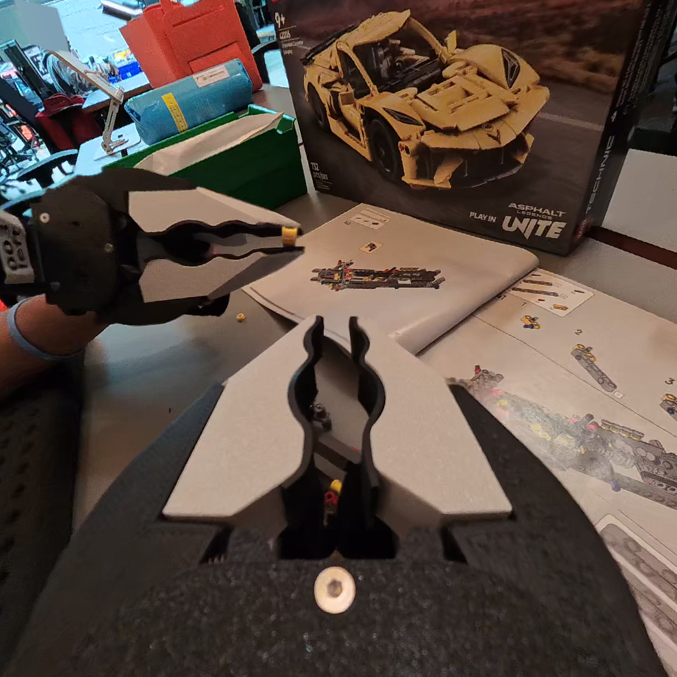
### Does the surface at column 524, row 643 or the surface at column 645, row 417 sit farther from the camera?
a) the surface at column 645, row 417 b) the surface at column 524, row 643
a

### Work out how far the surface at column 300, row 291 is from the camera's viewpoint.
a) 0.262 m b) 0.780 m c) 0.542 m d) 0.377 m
d

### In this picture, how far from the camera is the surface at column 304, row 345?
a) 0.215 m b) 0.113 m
b

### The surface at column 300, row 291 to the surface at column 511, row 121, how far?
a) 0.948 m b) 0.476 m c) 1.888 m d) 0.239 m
d

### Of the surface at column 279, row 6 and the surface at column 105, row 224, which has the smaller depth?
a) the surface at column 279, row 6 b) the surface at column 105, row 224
b

